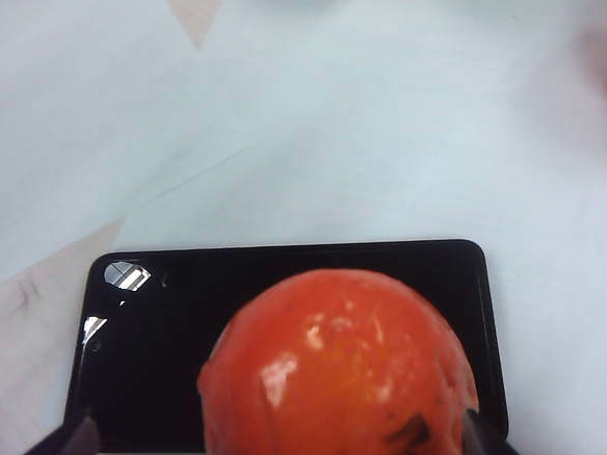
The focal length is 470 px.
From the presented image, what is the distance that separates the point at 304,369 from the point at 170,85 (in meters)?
0.191

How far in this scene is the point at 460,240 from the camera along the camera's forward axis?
193mm

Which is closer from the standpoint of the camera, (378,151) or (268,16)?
(378,151)

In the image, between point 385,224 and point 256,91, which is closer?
point 385,224

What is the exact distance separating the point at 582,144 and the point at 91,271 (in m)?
0.226

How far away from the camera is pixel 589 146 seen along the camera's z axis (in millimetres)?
210

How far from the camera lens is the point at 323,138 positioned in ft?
0.754

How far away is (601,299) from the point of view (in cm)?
18.6

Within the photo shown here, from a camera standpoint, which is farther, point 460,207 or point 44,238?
point 44,238

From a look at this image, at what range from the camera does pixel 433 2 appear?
0.251m

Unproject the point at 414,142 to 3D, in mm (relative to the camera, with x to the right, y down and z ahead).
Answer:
(52, -40, 223)

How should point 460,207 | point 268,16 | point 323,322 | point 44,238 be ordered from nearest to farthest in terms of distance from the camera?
point 323,322, point 460,207, point 44,238, point 268,16

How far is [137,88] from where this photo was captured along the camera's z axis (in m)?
0.256

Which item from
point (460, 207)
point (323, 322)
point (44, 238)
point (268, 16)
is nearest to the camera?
point (323, 322)

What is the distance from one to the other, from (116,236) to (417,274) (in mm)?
139

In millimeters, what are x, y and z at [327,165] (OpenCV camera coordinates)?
(12, -29, 224)

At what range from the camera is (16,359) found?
0.689ft

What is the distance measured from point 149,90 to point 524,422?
233 millimetres

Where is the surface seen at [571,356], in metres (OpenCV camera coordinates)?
(0.104, 0.050, 0.180)

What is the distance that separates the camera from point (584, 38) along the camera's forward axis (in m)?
0.231

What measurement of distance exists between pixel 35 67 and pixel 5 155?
0.056m

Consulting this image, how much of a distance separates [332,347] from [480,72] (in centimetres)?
17.8

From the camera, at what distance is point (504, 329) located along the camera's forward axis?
0.187m
